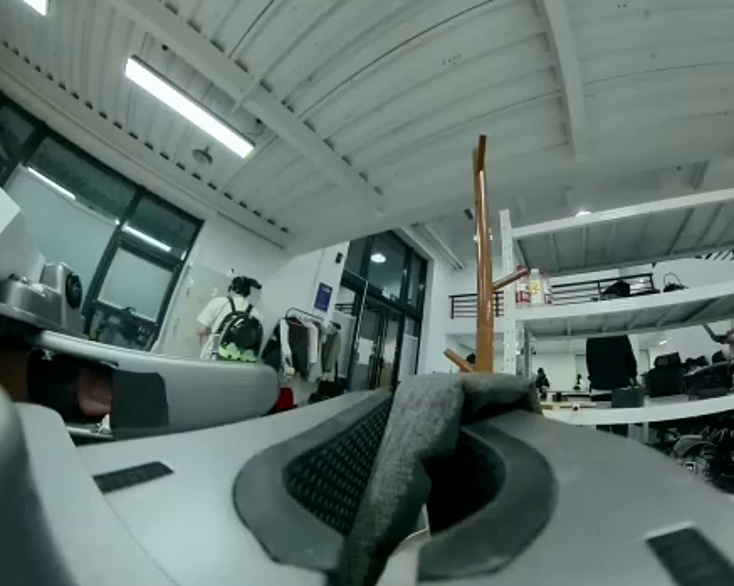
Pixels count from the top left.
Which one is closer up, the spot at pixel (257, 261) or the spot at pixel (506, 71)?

The spot at pixel (506, 71)

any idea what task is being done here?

no clear task visible

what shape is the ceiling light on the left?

long, thin rectangle

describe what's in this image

A wide-angle indoor view past grey and white robot-like parts, showing a person with a backpack by a wall, a rack of hanging clothes, a wooden stand and white metal shelves.

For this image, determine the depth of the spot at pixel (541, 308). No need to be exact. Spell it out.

Ninety-one centimetres

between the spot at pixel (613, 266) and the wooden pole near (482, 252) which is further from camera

The spot at pixel (613, 266)

